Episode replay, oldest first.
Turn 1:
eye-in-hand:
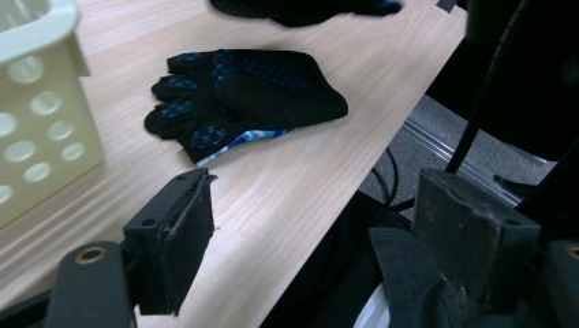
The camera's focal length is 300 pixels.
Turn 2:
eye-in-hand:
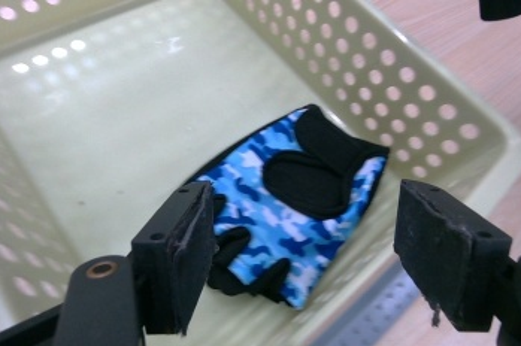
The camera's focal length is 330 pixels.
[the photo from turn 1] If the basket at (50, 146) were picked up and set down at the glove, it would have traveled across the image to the right.
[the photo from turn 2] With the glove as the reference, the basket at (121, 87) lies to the left in the picture.
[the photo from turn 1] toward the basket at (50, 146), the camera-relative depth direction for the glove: closer
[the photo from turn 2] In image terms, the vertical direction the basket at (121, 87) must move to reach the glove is down.
